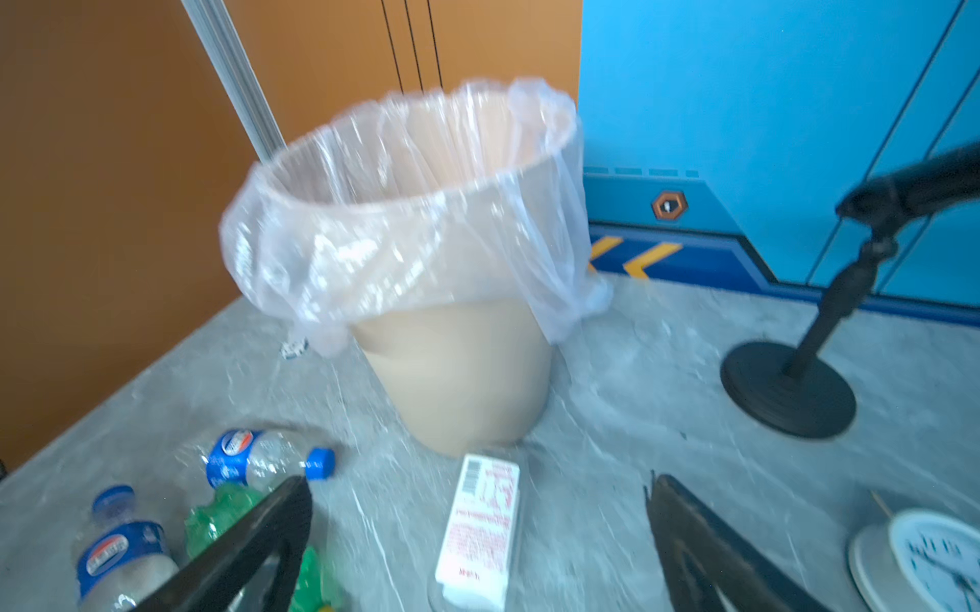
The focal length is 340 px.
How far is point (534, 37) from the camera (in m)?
0.434
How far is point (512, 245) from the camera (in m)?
0.198
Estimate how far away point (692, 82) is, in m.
0.398
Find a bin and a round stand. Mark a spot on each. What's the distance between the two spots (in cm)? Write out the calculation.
Bin: pixel (406, 232), depth ~ 17.4 cm
Round stand: pixel (808, 406), depth ~ 34.7 cm
Gap in the image plane ~ 39.4 cm
Depth gap = 34.7 - 17.4 = 17.3 cm
Total distance = sqrt(gap in the image plane**2 + depth gap**2) = sqrt(39.4**2 + 17.3**2) = 43.0 cm
